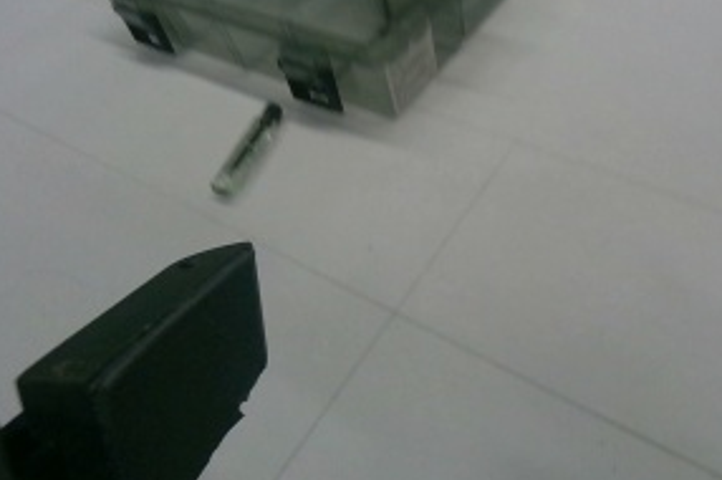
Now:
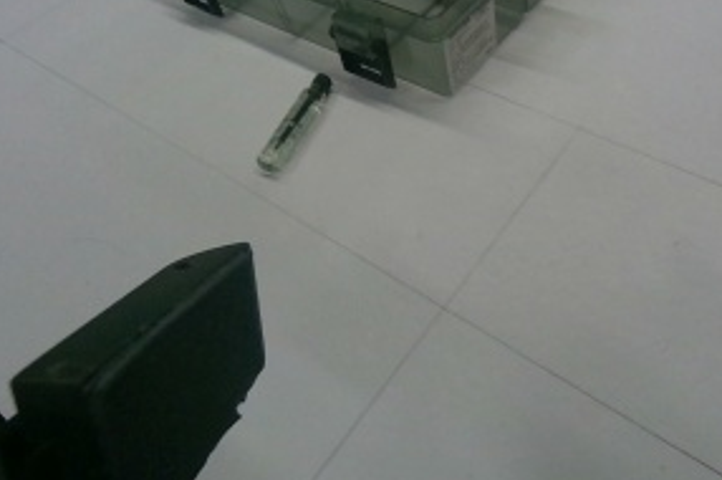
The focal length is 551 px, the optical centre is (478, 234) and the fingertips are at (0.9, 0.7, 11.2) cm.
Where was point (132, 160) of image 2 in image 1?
[86, 193]
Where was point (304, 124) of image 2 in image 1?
[256, 150]
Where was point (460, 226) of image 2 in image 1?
[408, 236]
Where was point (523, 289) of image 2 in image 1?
[471, 291]
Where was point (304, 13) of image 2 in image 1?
[253, 48]
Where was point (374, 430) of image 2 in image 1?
[332, 433]
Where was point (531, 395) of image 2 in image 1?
[486, 390]
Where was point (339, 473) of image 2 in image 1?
[299, 477]
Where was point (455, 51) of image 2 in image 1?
[397, 75]
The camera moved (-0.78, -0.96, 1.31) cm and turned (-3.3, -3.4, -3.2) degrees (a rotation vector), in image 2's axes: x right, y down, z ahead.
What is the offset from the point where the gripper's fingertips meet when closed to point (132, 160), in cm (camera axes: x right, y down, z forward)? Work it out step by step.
Match in image 1: (86, 193)
Lens distortion: small
Corrected for the turn = (86, 193) rotated by (3.3, 3.4, 3.2) degrees = (134, 143)
Shift in y = 143 - 160 = -17 px
Pixels from centre = 143 - 234 = -91 px
Depth = (focal length · move down - pixels from centre · move ahead) / shift = (551 · (-0.96) - (-91) · 1.31) / (-17) = (-528.96 - (-119.21)) / (-17) = -409.75 / (-17) = 24.1 cm
Right of the camera ≈ -15.3 cm
Down from the camera ≈ -3.3 cm
Offset = (right, down, depth) - fingertips = (-15.3, -3.3, 24.1) - (0.9, 0.7, 11.2) = (-16.2, -4.0, 12.9) cm
Between the fingers? no
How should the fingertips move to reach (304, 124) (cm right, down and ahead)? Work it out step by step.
Match in image 1: (256, 150)
Lens distortion: small
Corrected for the turn = (256, 150) rotated by (3.3, 3.4, 3.2) degrees = (297, 108)
Shift in y = 108 - 124 = -16 px
Pixels from centre = 108 - 234 = -126 px
Depth = (focal length · move down - pixels from centre · move ahead) / shift = (551 · (-0.96) - (-126) · 1.31) / (-16) = (-528.96 - (-165.06)) / (-16) = -363.9 / (-16) = 22.7 cm
Right of the camera = (x - centre x) · depth / focal length = (304 - 478) · 22.7 / 551 = -7.2 cm
Down from the camera = (y - centre y) · depth / focal length = (124 - 234) · 22.7 / 551 = -4.5 cm
Offset = (right, down, depth) - fingertips = (-7.2, -4.5, 22.7) - (0.9, 0.7, 11.2) = (-8.1, -5.2, 11.5) cm
Between the fingers? no
